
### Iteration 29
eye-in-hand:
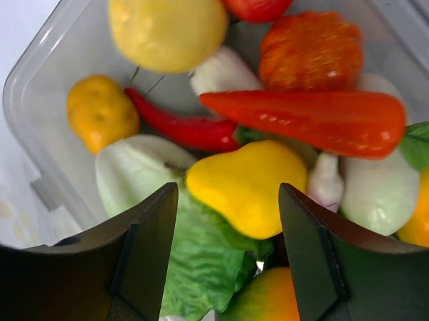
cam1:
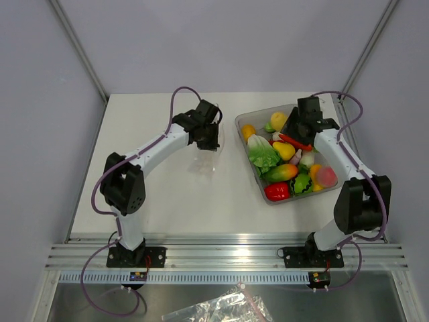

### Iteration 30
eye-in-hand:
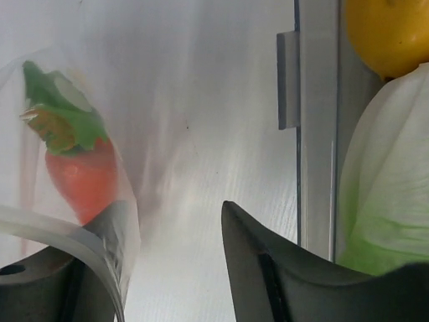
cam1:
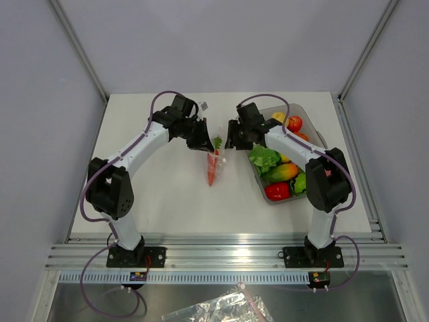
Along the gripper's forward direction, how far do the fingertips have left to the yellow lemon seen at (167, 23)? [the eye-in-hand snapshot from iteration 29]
9.3 cm forward.
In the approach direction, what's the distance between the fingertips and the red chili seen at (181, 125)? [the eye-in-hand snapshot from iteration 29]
Looks like 11.3 cm.
